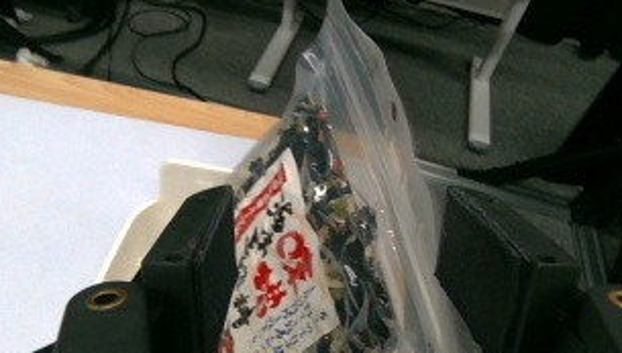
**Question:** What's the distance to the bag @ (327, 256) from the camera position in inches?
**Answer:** 7.4

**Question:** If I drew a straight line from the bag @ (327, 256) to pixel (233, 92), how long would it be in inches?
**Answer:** 52.2

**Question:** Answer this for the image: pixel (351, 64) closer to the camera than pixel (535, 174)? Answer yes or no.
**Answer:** Yes

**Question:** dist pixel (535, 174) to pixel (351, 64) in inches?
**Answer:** 46.8

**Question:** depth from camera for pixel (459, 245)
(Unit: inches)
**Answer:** 3.7

